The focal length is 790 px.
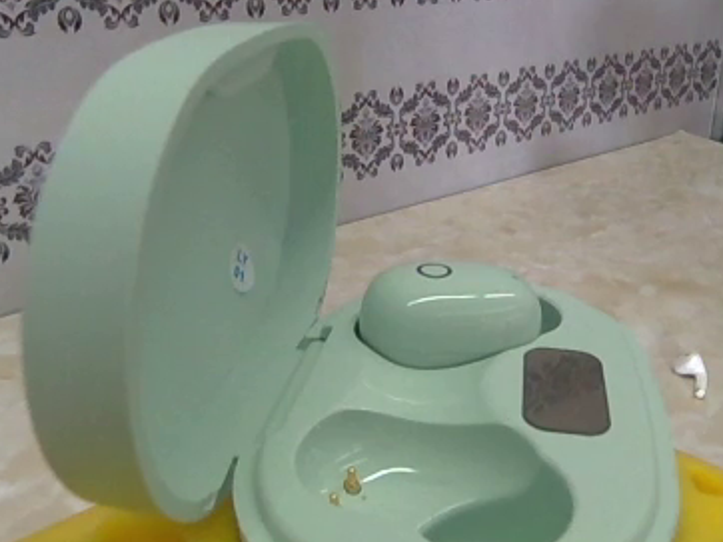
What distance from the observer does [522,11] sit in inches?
26.10

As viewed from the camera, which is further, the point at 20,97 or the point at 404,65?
the point at 404,65

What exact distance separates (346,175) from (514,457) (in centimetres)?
55.5

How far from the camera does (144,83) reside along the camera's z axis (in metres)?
0.06

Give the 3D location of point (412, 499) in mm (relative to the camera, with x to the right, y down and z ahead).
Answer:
(5, 22, 78)

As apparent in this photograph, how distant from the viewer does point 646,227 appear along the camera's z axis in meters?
0.63

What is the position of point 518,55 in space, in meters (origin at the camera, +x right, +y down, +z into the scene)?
(0.141, -0.194, 0.682)

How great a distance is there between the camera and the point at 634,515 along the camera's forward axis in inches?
2.66

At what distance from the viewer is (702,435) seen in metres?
0.40

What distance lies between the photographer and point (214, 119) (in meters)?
0.08

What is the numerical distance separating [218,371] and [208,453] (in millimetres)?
13

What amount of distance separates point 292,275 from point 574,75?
2.272 ft

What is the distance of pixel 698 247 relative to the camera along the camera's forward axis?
598mm

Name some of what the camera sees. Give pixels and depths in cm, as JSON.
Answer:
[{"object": "open green charging case", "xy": [464, 525], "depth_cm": 7.5}]

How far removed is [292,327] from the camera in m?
0.10

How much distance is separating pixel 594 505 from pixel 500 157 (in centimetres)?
67.0

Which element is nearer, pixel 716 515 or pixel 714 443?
pixel 716 515

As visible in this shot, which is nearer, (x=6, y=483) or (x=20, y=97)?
(x=6, y=483)
